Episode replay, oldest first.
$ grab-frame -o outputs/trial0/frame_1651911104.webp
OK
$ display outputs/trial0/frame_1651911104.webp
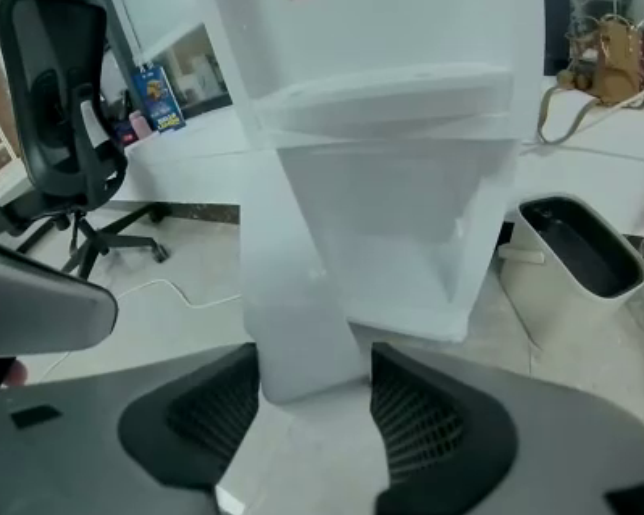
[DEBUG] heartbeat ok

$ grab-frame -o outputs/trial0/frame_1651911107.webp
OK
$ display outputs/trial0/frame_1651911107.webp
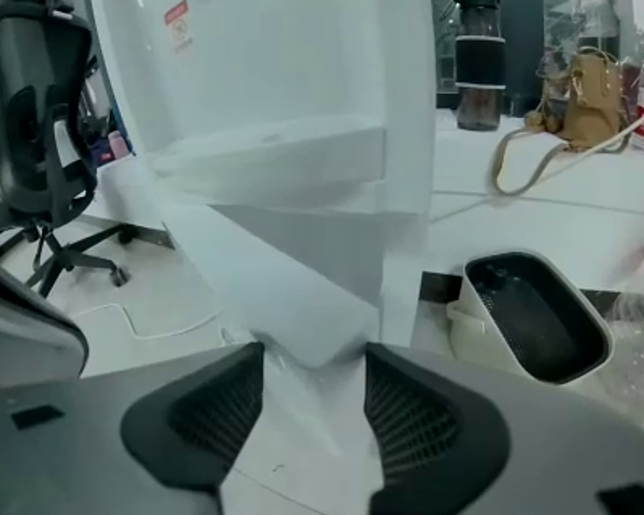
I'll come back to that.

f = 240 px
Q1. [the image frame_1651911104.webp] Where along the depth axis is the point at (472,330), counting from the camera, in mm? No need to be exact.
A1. I'd say 453 millimetres.

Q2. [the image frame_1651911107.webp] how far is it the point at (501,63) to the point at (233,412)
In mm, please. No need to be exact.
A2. approx 573 millimetres

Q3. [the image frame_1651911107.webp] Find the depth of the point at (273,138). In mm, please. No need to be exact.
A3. Its depth is about 144 millimetres.

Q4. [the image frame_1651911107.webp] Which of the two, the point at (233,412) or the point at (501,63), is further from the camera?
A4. The point at (501,63), it's more distant.

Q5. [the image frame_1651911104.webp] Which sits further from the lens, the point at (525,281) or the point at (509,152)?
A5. The point at (525,281), I'd say.

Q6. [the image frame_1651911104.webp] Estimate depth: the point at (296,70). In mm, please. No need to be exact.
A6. 205 millimetres.

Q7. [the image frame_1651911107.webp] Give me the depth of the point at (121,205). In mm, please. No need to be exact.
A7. It's about 933 millimetres away.

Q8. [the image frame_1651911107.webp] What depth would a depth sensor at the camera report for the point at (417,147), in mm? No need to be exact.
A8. It's roughly 123 millimetres from the lens.

